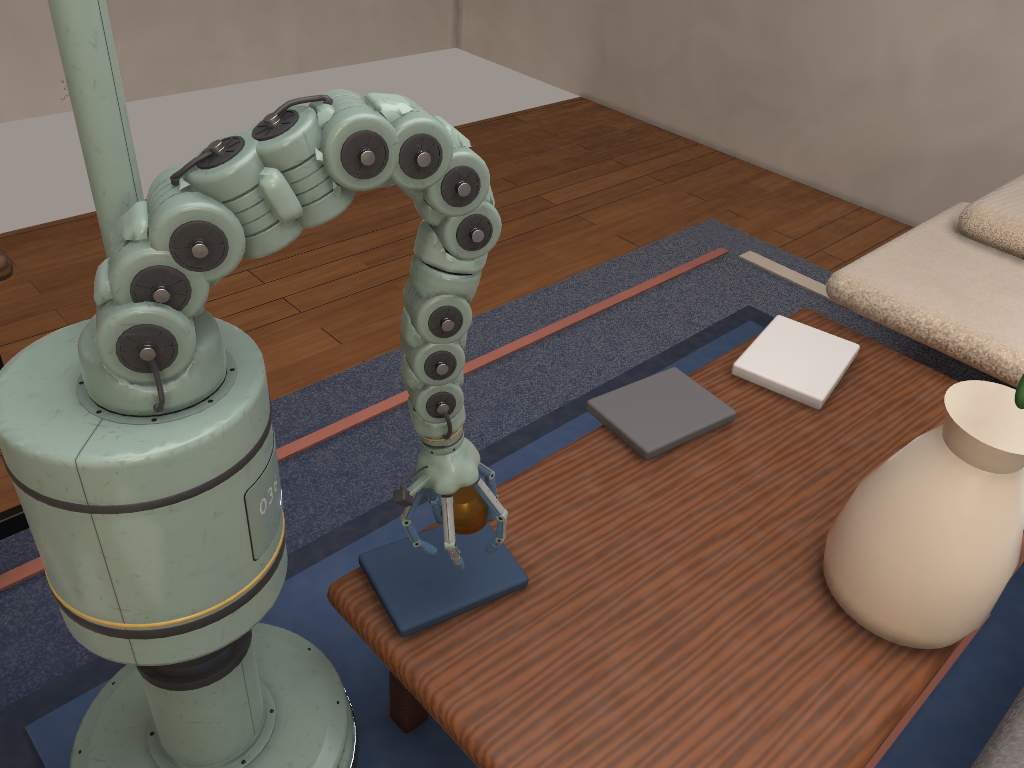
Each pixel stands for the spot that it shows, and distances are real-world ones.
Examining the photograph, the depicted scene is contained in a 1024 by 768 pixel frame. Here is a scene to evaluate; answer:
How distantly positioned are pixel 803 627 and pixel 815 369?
0.761 metres

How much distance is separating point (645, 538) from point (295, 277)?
194.7cm

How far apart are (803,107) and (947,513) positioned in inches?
127.91

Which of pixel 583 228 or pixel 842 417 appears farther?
pixel 583 228

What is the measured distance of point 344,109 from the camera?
84.1 cm

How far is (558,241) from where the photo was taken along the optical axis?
3.463 meters

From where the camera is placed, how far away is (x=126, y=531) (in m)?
0.902

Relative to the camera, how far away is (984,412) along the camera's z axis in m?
1.238

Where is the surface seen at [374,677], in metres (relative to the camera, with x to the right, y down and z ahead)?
(-0.284, 0.605, 1.741)

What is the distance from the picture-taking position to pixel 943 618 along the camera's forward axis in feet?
4.385

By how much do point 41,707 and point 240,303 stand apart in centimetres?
155.0

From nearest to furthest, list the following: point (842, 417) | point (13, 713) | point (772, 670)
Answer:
point (772, 670) → point (13, 713) → point (842, 417)

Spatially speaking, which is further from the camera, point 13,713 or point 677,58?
point 677,58

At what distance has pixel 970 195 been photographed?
363.2 cm

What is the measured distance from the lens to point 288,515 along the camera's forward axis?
2.103m

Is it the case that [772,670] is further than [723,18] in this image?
No

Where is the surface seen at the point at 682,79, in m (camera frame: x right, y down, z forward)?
(0.903, -1.613, 4.470)

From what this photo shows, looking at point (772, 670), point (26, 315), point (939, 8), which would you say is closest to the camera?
point (772, 670)

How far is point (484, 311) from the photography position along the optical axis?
2.978 m

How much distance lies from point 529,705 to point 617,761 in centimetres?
14.9

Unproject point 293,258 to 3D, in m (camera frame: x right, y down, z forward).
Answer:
(-0.823, -0.473, 3.178)

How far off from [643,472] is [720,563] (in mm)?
258

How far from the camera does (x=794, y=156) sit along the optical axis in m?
4.162
